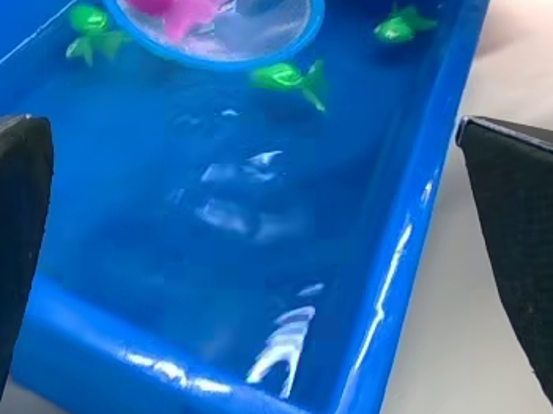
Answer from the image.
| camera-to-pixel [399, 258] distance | 0.16 metres. |
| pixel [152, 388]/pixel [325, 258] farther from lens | Pixel [325, 258]. |
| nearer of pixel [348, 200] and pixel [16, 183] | Pixel [16, 183]. |
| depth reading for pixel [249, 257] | 0.22 metres. |
